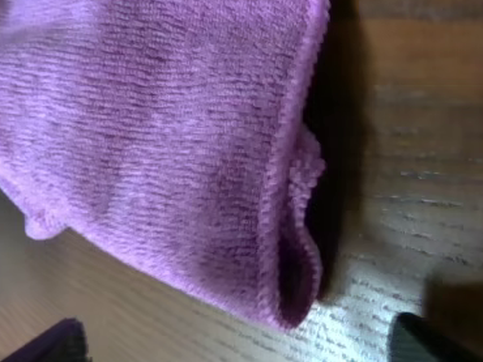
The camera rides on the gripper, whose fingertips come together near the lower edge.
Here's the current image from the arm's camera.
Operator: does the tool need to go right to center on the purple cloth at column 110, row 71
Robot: No
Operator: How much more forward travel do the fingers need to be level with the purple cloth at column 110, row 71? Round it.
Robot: 5 centimetres in the pointing direction.
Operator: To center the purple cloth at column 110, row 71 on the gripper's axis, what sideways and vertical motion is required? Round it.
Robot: It's 3 centimetres left and 5 centimetres up.
